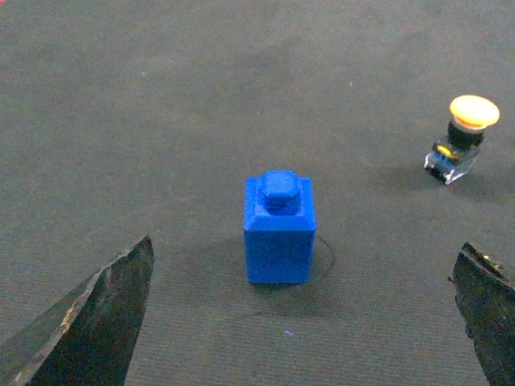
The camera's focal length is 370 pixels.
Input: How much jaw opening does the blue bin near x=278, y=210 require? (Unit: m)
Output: roughly 0.044 m
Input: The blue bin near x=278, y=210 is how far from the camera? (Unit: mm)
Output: roughly 230 mm
